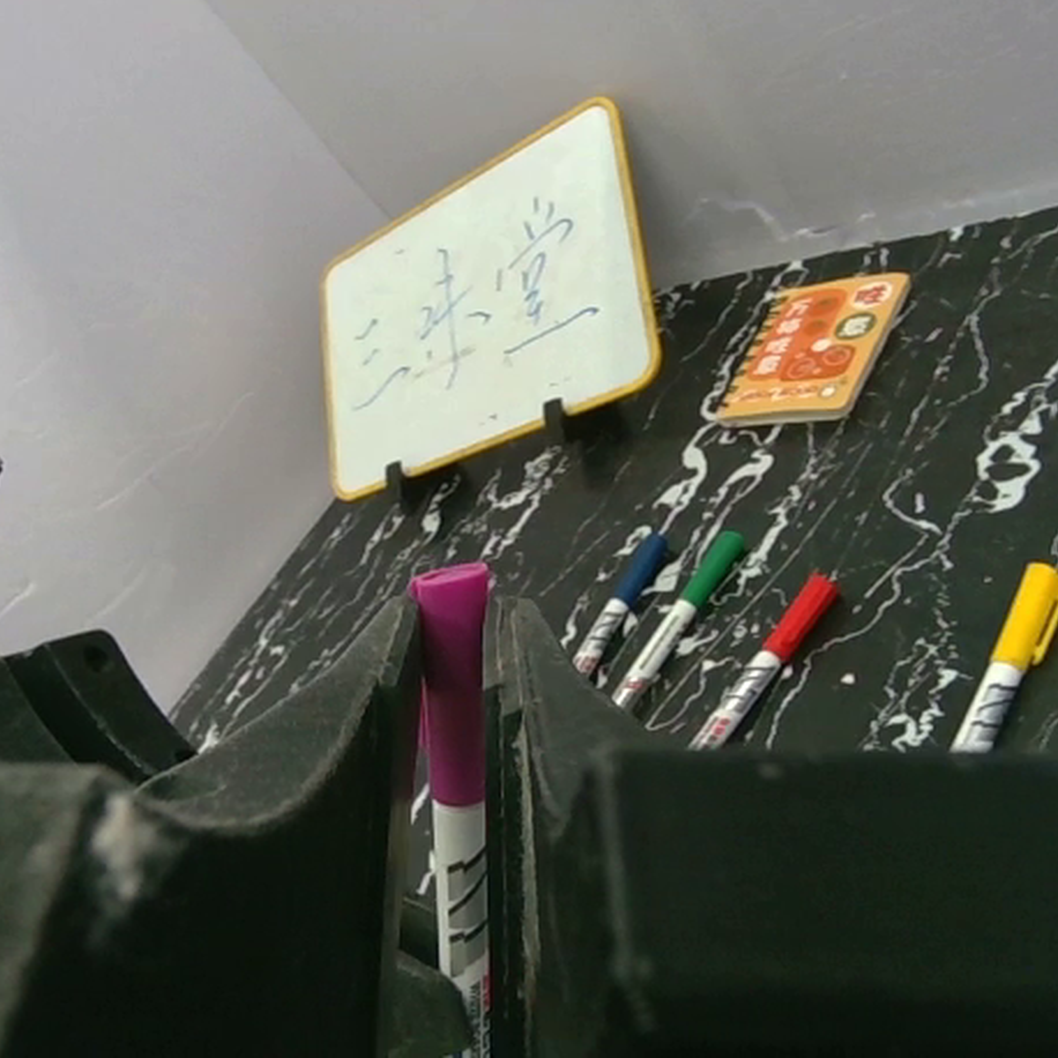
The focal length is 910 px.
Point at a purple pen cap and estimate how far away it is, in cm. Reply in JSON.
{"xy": [449, 594], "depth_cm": 14.5}
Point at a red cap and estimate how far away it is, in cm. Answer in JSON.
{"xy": [814, 597], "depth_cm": 37.3}
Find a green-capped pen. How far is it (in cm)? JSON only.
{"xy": [726, 548], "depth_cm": 42.9}
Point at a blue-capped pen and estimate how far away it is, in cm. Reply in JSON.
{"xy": [650, 555], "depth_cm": 46.2}
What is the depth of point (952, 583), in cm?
34.9
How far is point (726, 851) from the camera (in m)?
0.031
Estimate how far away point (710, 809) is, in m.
0.032
